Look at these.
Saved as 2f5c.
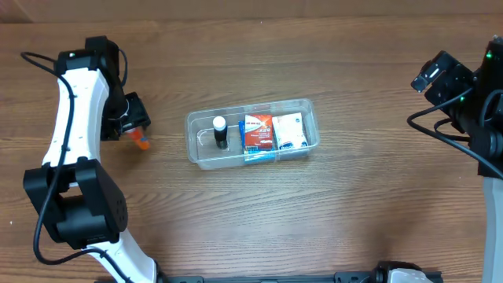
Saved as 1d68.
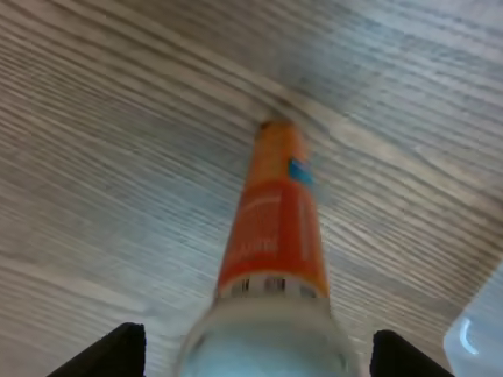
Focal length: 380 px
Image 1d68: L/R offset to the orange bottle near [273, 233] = right by 0.005 m
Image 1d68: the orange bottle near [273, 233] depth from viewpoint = 0.094 m
